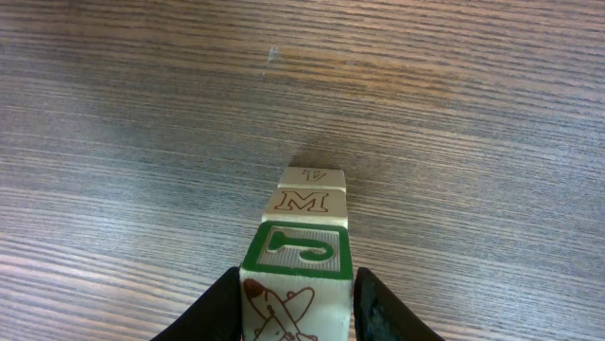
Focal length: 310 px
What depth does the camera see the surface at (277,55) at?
It's roughly 14.9 centimeters from the lens.
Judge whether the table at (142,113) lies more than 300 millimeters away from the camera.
no
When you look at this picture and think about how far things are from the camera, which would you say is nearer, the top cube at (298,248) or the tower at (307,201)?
The top cube is closer.
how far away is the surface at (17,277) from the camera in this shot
Roughly 20.5 centimeters.
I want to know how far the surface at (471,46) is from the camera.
About 13.9 centimeters.
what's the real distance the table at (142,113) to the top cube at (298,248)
Somewhere around 12.6 centimeters.
